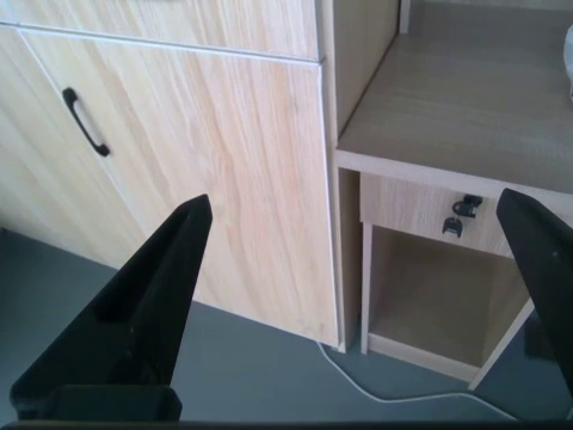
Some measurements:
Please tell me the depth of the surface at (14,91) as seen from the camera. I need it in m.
0.675 metres
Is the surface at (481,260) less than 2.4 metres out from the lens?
yes
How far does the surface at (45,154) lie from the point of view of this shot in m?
0.796 metres
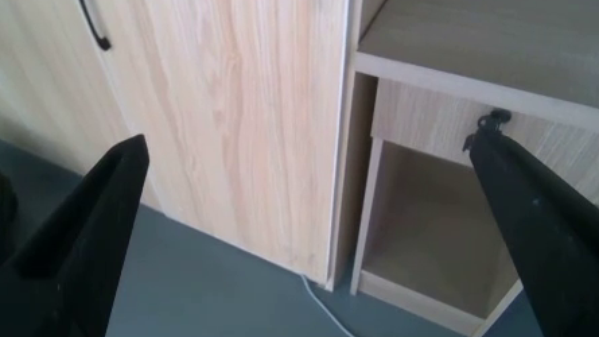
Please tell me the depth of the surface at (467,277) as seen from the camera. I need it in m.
0.953 metres
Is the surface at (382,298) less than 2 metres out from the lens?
yes
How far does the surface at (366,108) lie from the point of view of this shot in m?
0.643 metres
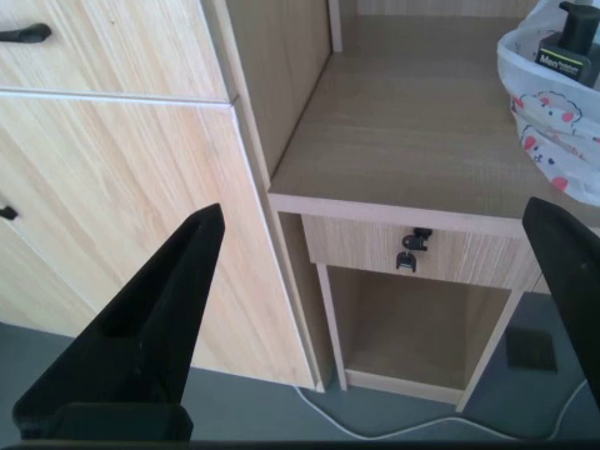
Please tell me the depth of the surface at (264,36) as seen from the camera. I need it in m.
0.407 metres
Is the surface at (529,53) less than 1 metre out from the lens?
yes
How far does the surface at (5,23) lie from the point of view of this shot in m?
0.387 metres
